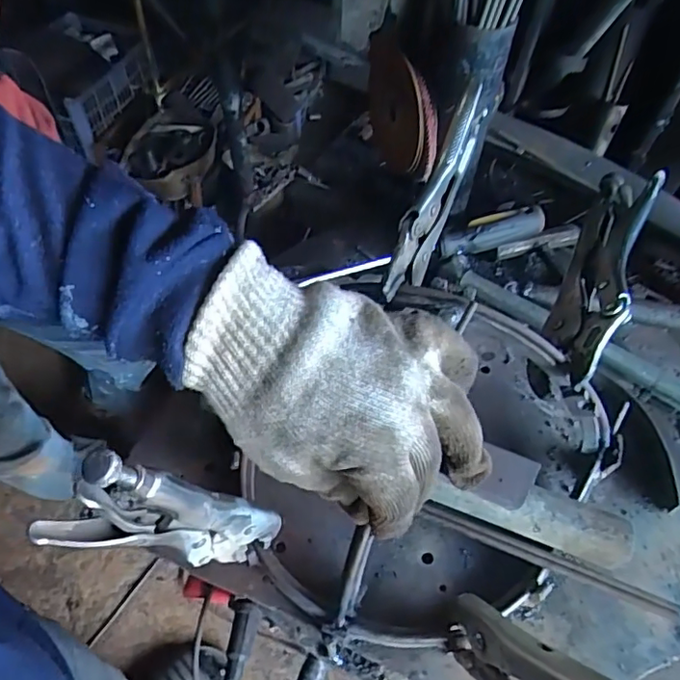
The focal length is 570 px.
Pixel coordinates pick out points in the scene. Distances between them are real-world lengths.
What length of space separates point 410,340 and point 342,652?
216mm

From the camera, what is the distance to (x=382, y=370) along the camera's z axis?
0.251 m

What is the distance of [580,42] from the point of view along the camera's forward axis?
575 mm

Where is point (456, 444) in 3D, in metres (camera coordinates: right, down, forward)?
(0.059, 0.053, 0.290)

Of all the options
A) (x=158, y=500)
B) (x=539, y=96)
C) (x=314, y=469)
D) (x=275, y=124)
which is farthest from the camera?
(x=275, y=124)

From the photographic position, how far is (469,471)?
0.301 metres

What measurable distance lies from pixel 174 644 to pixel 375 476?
40.17 inches

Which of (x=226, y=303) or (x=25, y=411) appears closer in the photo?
(x=226, y=303)

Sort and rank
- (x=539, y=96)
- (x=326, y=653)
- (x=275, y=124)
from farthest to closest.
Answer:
(x=275, y=124), (x=539, y=96), (x=326, y=653)

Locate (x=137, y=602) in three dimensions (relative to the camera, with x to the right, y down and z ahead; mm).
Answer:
(-393, 509, 1099)

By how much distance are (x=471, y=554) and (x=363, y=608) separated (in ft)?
0.264

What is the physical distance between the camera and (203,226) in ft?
0.813

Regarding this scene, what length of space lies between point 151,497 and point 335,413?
0.083 m

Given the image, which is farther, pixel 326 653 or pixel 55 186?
pixel 326 653

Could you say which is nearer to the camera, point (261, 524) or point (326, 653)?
point (261, 524)

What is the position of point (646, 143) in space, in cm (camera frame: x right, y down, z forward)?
(33.5, -21.5, 61.8)

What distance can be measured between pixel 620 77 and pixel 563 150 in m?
0.136

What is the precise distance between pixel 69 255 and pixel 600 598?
36.5 cm

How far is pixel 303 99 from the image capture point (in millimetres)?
1998

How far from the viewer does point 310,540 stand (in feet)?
1.247

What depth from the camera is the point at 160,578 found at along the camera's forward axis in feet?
3.689

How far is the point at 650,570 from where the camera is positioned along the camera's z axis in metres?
0.378

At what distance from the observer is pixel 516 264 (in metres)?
0.573
